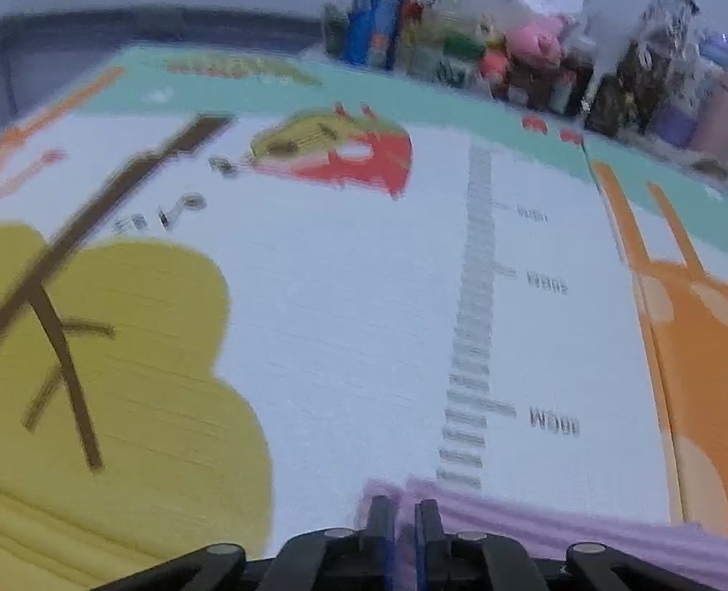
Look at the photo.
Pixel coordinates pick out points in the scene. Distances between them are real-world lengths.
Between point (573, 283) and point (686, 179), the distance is 0.393 m.
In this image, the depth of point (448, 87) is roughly 0.621 m.
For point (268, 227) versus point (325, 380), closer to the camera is point (325, 380).
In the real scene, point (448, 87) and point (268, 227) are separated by 0.399 m, point to point.
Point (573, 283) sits 0.336 m from the camera.
